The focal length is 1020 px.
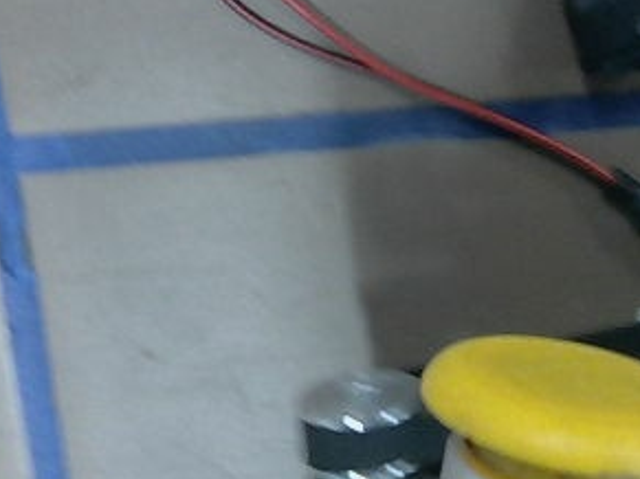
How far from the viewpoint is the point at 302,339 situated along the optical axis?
0.282 meters

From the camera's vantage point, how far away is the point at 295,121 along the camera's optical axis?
0.873 ft

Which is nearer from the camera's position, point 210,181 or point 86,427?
point 210,181

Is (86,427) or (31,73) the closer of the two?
(31,73)

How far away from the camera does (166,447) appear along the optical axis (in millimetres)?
293

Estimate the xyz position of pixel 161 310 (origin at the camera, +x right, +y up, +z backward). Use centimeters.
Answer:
(-4.2, -1.9, -28.1)

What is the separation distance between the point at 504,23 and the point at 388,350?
0.094 m

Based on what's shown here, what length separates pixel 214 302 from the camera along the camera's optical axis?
0.919ft

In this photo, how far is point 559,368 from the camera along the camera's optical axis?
0.496 ft

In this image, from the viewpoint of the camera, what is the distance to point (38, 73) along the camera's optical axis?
26.5cm

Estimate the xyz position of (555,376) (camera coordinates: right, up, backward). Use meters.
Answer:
(0.035, -0.020, -0.148)

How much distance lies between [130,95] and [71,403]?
0.288 ft

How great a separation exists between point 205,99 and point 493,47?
75 millimetres

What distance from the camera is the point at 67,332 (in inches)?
11.19

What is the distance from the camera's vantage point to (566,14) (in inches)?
9.89

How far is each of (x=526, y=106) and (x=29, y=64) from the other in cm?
12.6

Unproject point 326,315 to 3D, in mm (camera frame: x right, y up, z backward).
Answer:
(2, -21, -280)

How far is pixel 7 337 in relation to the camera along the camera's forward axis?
28.5 cm

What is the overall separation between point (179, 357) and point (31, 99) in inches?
3.05

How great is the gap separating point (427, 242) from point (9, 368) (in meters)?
0.119
